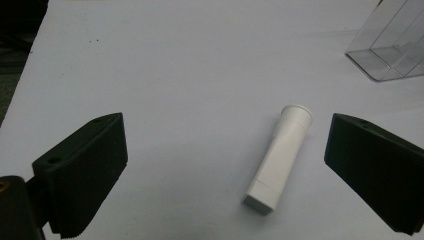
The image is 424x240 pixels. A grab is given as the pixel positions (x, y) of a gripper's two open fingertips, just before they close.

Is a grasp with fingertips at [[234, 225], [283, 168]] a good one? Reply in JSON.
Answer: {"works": false, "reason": "finger_hits_object"}

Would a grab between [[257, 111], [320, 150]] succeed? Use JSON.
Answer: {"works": true}

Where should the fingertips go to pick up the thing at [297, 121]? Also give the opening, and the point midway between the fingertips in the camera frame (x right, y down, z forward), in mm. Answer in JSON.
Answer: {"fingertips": [[251, 146], [303, 172]], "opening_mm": 44, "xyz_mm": [51, 31, 171]}

